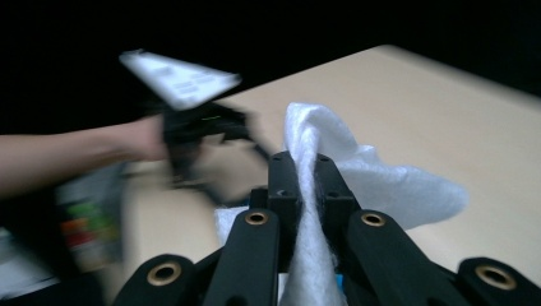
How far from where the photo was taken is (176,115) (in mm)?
281

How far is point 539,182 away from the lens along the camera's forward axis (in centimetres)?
31.1

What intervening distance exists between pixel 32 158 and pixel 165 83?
0.227 m

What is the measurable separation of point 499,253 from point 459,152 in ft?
0.477

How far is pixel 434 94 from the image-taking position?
1.555 ft

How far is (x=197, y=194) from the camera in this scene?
1.244 feet

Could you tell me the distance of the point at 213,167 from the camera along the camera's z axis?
16.34 inches

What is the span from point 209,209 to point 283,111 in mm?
234

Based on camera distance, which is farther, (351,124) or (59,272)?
(59,272)

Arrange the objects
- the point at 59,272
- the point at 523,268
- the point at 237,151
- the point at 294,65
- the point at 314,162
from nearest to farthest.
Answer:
the point at 314,162 < the point at 523,268 < the point at 237,151 < the point at 59,272 < the point at 294,65

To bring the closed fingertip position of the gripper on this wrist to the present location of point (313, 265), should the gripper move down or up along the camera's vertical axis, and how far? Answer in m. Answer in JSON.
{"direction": "down", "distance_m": 0.022}

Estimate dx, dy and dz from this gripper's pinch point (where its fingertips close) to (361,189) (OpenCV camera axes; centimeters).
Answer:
(3.4, 1.1, 1.9)

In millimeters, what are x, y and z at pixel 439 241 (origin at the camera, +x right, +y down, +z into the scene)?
(171, 89, 277)

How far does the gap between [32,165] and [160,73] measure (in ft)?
0.751

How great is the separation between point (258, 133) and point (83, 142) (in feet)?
0.812

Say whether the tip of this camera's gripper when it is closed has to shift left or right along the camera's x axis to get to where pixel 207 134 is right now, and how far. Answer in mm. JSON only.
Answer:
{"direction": "left", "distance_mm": 79}

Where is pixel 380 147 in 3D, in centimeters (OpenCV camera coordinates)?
(15.7, -0.8, 39.4)

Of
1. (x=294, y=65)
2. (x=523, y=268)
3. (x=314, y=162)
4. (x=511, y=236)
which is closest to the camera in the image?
(x=314, y=162)

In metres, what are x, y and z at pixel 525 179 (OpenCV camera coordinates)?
(0.294, 0.030, 0.317)

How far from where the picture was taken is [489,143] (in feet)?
1.207

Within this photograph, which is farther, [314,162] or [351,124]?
[351,124]

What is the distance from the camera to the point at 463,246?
27.0cm

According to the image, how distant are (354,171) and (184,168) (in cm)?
20.2

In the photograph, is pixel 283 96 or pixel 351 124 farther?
pixel 283 96

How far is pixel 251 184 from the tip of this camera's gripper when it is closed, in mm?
269

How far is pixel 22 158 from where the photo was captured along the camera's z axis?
0.337m

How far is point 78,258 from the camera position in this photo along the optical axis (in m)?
0.498
